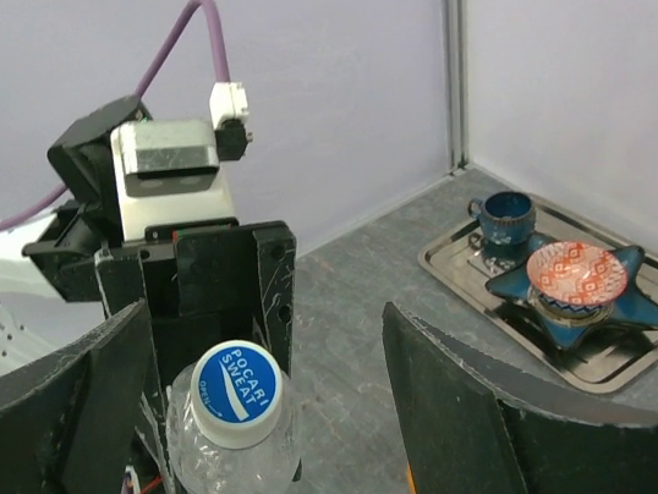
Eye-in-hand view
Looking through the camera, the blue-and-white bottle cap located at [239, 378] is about 0.150 metres away.
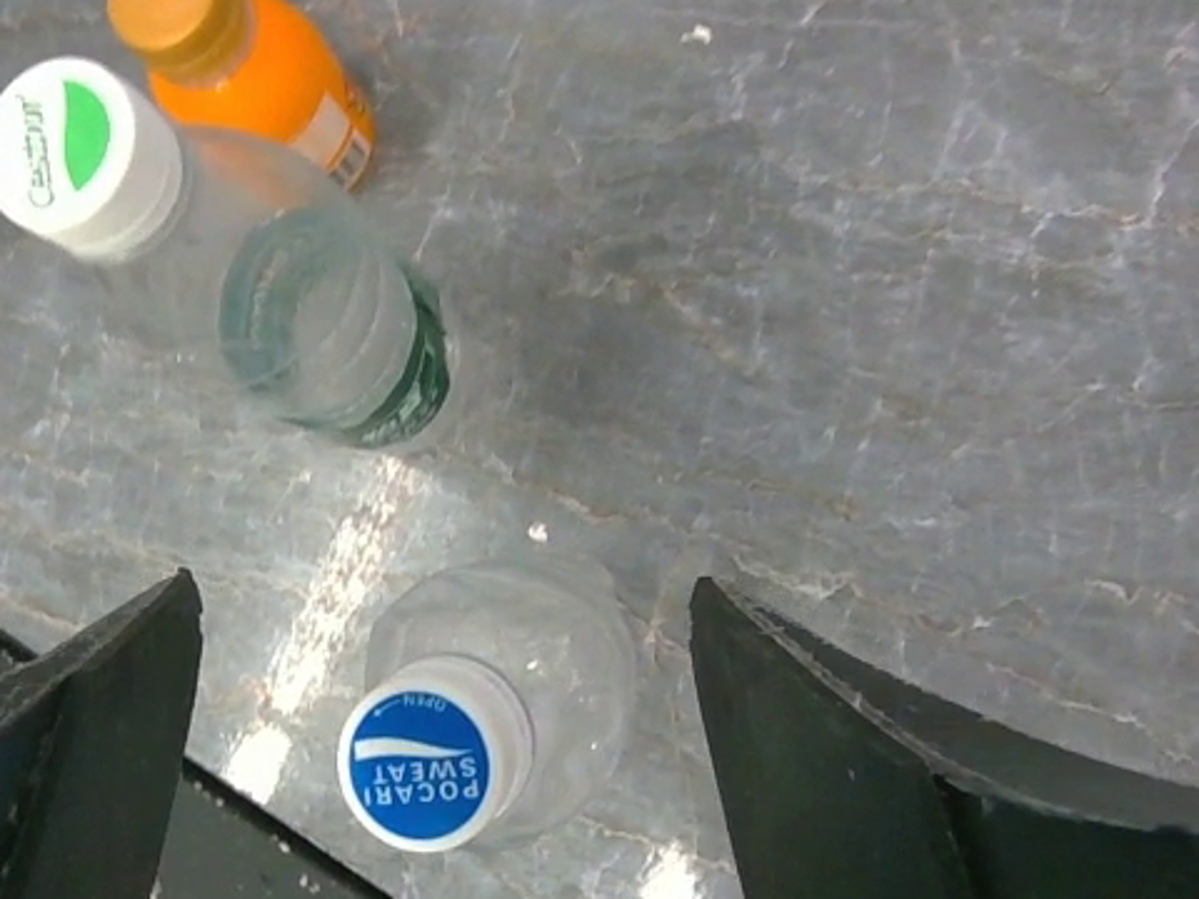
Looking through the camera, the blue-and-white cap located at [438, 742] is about 0.161 metres away.
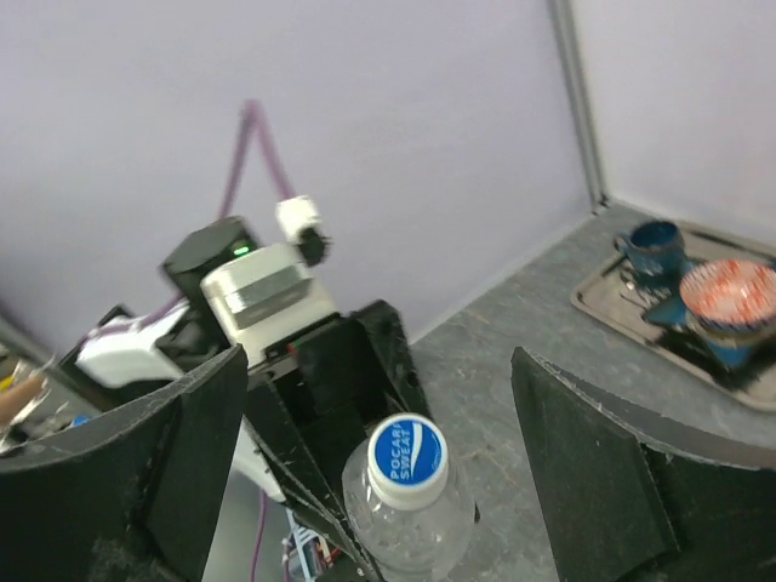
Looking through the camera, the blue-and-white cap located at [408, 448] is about 0.176 metres away.
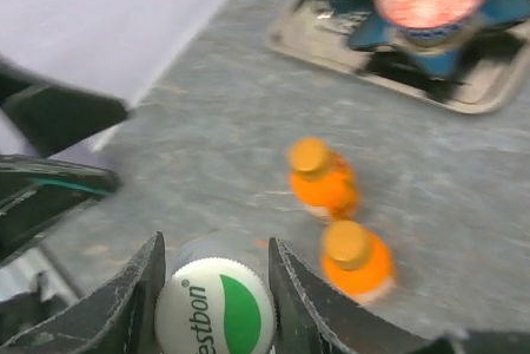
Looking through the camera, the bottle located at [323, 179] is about 0.463 metres away.
